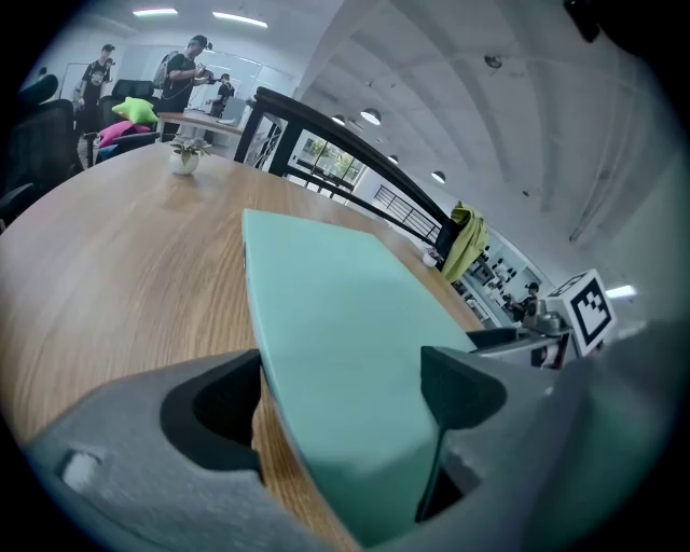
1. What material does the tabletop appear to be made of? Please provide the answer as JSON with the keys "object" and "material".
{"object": "tabletop", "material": "wood or wood-effect laminate"}
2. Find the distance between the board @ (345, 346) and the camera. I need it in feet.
About 0.3 feet.
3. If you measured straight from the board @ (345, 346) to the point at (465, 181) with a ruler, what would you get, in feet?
About 23.9 feet.
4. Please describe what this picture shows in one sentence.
A fisheye view shows a gripper with a flat, pale green object between its jaws above a wood-look table, with a small potted plant, chairs and several people in a bright indoor space beyond.
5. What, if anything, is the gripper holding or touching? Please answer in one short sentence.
The gripper has a flat, pale green, board-like object between its jaws.
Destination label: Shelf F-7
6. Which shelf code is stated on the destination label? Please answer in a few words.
Shelf F-7
